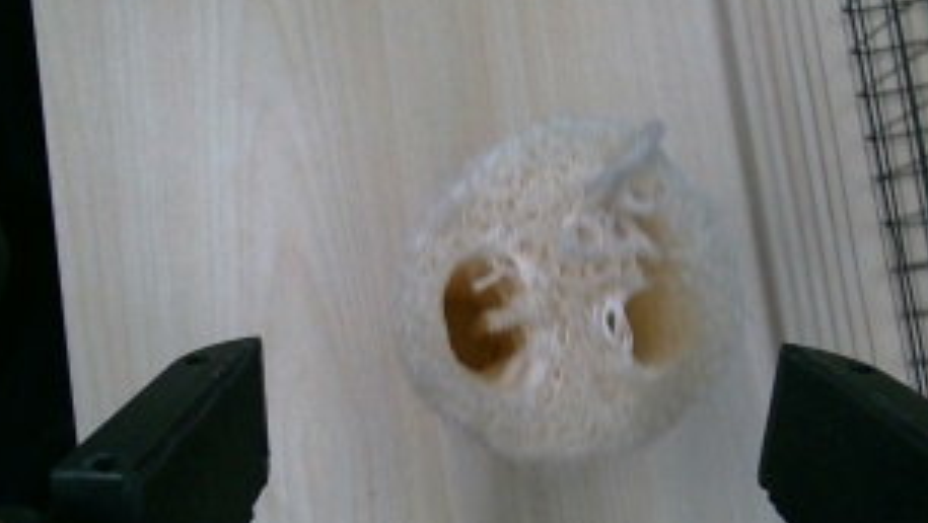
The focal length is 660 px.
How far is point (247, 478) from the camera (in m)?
0.091
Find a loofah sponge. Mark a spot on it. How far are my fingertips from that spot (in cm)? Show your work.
Where the fingertips would meet: at (501, 363), depth ≈ 11.2 cm
Loofah sponge: at (564, 302), depth ≈ 12.1 cm
Forward = object depth − fingertip depth = 12.1 − 11.2 = 0.9 cm
Right of the fingertips ≈ 1.2 cm
Down from the fingertips ≈ -1.1 cm
Total distance = √(forward² + right² + down²) = √(0.9² + 1.2² + (-1.1)²) = 1.9 cm
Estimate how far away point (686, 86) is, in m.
0.199
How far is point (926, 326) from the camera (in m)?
0.193
